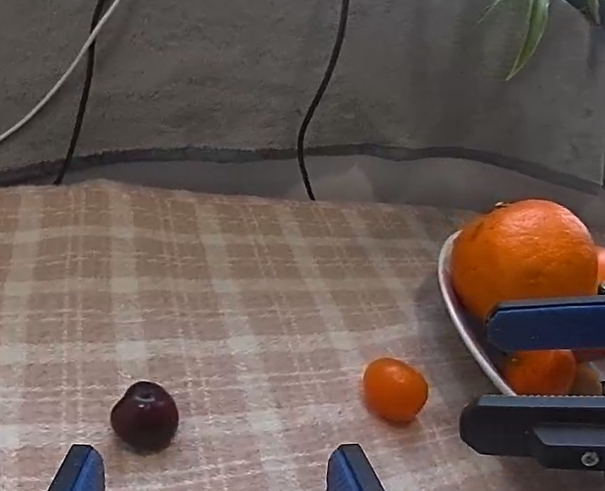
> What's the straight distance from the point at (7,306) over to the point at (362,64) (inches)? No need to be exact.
10
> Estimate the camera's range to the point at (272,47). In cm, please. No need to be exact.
30
